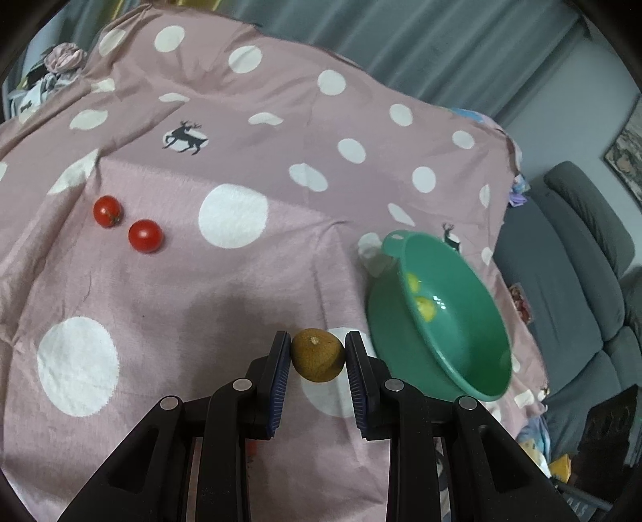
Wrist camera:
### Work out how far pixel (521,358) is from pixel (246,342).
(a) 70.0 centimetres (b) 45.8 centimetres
(a) 70.0 centimetres

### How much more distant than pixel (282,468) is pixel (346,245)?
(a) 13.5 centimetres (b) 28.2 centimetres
(a) 13.5 centimetres

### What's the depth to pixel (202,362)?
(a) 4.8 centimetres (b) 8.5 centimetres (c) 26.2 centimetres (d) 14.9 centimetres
(d) 14.9 centimetres

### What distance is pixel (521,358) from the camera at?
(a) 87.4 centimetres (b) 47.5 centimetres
(b) 47.5 centimetres

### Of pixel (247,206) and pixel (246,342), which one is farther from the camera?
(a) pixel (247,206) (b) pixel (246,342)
(a) pixel (247,206)

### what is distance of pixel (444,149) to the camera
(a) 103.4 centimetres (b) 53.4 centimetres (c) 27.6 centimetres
(b) 53.4 centimetres

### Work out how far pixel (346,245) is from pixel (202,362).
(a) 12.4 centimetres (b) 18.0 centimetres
(b) 18.0 centimetres

